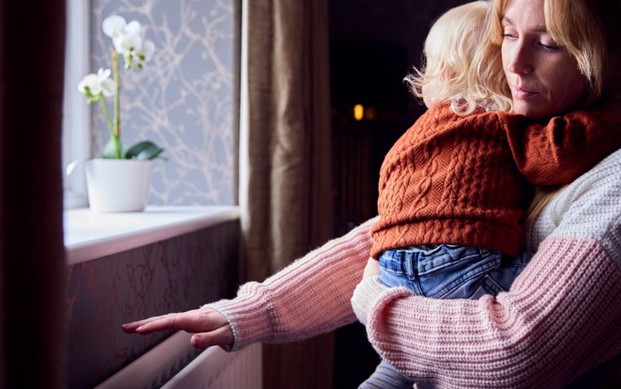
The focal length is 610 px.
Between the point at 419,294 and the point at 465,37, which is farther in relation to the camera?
the point at 465,37

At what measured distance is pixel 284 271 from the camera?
1068mm

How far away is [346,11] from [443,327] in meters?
2.50

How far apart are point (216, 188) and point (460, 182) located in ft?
3.74

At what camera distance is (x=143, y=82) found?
182 centimetres

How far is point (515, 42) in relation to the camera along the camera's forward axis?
893 mm

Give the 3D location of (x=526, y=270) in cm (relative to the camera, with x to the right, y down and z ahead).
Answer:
(27, 9, 76)

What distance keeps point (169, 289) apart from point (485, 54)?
2.61ft

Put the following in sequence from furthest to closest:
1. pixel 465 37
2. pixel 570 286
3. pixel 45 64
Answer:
1. pixel 465 37
2. pixel 570 286
3. pixel 45 64

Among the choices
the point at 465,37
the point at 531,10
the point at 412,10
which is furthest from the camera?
the point at 412,10

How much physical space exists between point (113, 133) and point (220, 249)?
0.42 m

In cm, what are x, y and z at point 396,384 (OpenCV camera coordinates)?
(13, 30, 96)

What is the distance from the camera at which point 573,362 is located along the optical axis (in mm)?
723

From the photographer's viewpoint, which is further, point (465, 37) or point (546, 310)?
point (465, 37)

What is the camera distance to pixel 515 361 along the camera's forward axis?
2.34 ft

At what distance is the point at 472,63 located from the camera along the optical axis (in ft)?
3.31

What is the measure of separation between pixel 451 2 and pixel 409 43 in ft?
0.96

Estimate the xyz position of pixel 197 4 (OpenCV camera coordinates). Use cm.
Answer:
(-34, -57, 184)

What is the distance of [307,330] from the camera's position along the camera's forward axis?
105 cm

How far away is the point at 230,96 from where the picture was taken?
1.87 metres

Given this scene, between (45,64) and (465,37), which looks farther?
(465,37)

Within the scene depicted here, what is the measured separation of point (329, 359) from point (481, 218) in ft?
4.16

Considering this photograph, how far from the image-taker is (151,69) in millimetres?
1817
